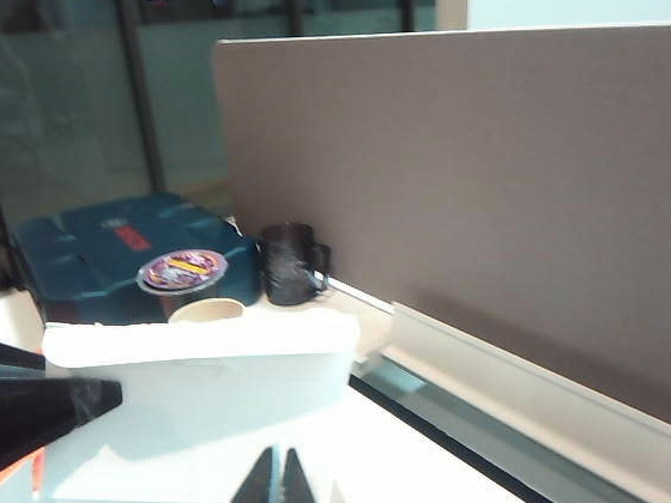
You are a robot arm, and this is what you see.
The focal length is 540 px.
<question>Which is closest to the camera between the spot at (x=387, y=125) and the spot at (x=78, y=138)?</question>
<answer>The spot at (x=387, y=125).</answer>
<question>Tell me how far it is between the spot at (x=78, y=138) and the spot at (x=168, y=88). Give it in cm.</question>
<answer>~54.0 cm.</answer>
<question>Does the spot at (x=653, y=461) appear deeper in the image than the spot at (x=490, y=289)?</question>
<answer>No.</answer>
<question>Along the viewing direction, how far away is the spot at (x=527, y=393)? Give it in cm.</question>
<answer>~51.4 cm.</answer>
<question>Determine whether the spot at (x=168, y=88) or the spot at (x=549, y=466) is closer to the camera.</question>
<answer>The spot at (x=549, y=466).</answer>
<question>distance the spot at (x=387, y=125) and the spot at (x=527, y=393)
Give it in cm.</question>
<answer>~31.0 cm.</answer>
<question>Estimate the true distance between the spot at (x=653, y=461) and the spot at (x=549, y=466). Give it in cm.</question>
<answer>~7.9 cm.</answer>
